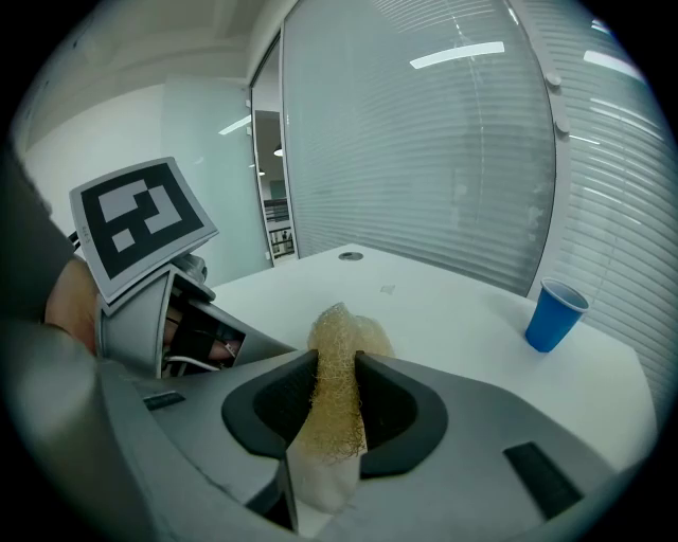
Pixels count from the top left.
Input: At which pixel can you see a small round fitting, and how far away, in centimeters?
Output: (350, 256), 42.4 cm
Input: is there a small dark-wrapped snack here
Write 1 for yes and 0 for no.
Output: 0
